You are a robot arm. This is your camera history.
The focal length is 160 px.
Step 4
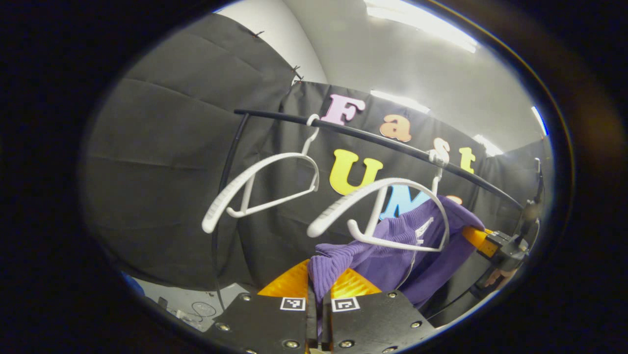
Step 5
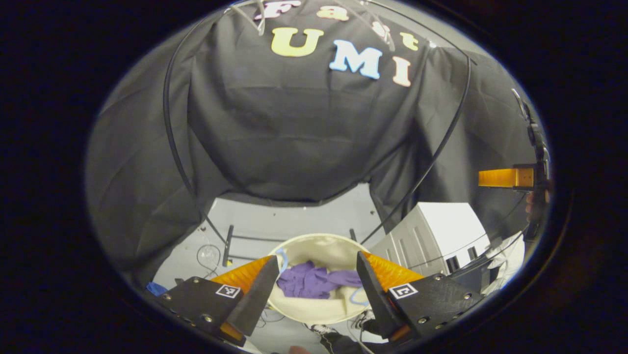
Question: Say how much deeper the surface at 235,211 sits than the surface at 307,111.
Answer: 24.5 cm

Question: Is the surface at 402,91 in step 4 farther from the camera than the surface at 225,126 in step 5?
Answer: Yep

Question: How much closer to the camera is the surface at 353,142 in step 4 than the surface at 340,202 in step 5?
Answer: 36.5 cm

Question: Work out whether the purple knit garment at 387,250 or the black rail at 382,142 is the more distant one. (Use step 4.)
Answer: The black rail

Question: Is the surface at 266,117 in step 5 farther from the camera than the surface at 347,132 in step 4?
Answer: Yep

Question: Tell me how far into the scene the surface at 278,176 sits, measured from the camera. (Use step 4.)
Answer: 102.1 cm

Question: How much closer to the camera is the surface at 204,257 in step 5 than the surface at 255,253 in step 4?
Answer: 28.9 cm

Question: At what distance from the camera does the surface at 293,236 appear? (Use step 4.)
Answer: 100.9 cm

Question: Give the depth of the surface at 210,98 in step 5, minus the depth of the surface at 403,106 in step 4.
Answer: -34.8 cm

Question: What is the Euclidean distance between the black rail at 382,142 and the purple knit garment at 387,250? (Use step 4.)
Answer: 21.0 cm

